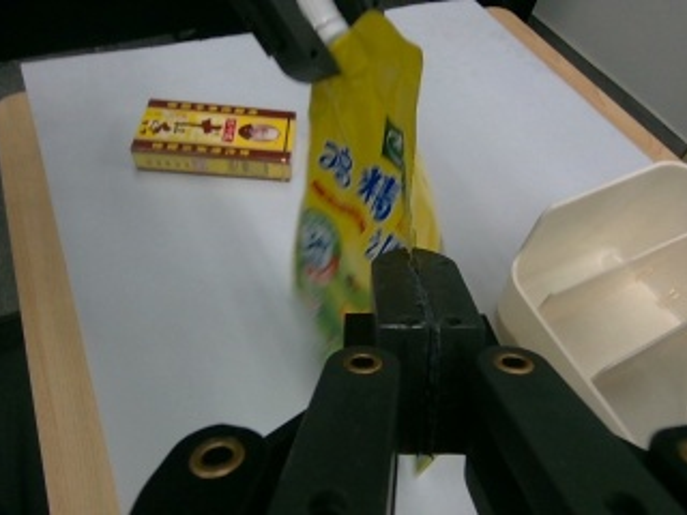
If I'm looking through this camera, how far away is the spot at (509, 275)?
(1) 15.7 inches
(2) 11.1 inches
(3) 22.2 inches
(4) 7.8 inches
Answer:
2
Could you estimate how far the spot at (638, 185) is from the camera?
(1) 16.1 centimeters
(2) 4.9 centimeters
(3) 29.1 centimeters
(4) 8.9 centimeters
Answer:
3
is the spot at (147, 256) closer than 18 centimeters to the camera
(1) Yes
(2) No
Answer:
2
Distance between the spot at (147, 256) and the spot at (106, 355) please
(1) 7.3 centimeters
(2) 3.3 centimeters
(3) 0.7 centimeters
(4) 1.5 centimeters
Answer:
1
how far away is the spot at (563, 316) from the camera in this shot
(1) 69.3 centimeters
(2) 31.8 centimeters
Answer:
2
